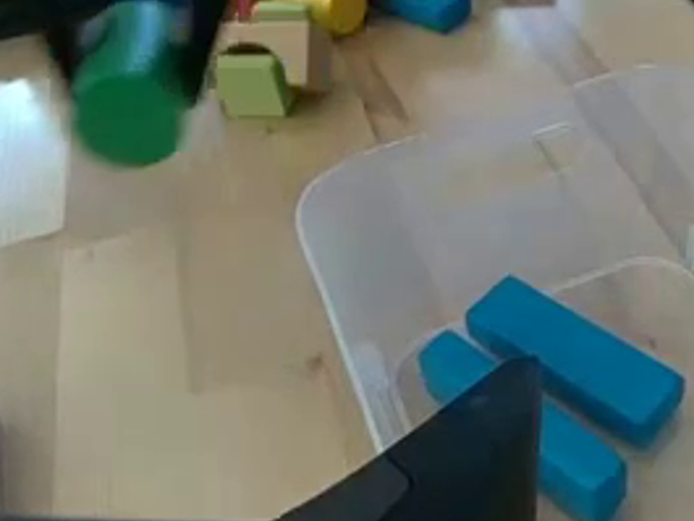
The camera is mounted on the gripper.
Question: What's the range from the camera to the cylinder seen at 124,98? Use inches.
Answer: Approximately 10.4 in

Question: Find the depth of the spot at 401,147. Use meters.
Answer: Approximately 0.265 m

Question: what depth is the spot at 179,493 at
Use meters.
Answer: Approximately 0.296 m

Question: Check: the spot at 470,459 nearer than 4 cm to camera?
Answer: No

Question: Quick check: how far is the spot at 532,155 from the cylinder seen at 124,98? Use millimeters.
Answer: Approximately 180 mm

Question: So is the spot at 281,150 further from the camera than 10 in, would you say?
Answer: Yes

